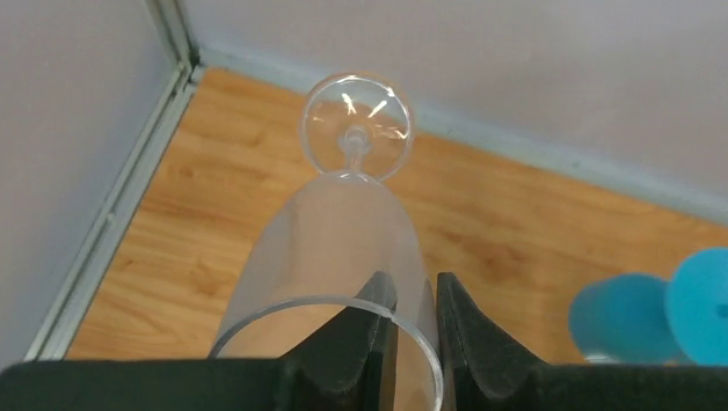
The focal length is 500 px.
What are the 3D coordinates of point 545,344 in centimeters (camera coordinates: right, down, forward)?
(22.2, 17.0, 58.6)

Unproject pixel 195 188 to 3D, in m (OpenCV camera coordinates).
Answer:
(-0.199, -0.020, 0.621)

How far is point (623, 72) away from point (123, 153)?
599 millimetres

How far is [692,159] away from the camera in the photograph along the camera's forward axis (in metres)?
0.614

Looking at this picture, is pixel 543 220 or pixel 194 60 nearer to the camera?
pixel 543 220

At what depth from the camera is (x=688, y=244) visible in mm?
653

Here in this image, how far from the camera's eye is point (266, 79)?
69.1 cm

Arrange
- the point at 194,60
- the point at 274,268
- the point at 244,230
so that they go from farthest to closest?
the point at 194,60
the point at 244,230
the point at 274,268

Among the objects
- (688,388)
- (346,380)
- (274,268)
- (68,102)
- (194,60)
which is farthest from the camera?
(194,60)

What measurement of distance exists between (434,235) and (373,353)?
550mm

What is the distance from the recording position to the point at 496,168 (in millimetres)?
669

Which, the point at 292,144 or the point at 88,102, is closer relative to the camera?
the point at 88,102

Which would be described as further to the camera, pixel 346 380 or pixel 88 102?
pixel 88 102

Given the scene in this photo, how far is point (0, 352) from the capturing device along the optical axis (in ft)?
1.766

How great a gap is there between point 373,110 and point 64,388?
148 mm

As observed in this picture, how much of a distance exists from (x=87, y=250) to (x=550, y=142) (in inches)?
23.67

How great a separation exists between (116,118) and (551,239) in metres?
0.554

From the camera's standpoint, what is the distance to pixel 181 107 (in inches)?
26.25

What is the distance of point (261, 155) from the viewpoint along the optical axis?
2.114 ft

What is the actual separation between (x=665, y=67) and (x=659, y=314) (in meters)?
0.299

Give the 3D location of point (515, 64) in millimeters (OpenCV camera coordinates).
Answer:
(174, -163, 561)

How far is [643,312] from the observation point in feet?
1.123

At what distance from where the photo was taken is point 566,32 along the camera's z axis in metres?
0.499
